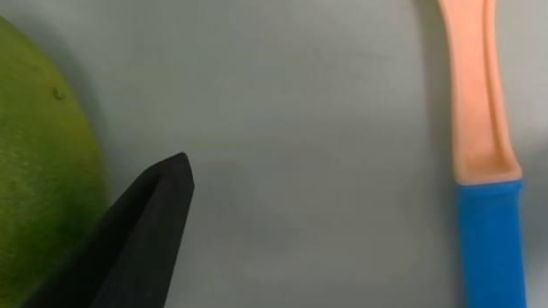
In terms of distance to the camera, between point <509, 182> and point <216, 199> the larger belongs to point <216, 199>.
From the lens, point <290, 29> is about 6 inches away.
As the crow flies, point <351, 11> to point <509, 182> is 2 inches.
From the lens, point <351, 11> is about 6 inches away.
